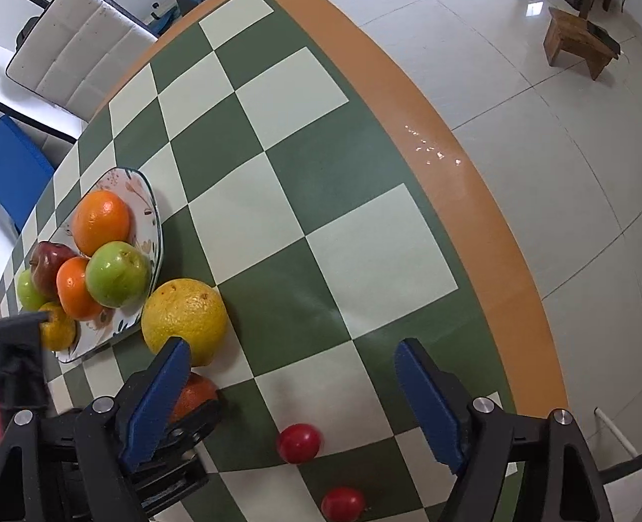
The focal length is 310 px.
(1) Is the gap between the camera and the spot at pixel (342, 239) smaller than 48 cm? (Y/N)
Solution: Y
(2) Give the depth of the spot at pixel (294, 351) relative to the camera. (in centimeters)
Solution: About 20.3 cm
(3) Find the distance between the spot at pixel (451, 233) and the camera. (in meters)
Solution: About 0.179 m
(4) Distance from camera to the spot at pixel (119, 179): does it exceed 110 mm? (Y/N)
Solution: Y
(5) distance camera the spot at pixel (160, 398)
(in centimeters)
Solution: About 8.2 cm
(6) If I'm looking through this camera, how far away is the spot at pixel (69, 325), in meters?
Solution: About 0.250 m
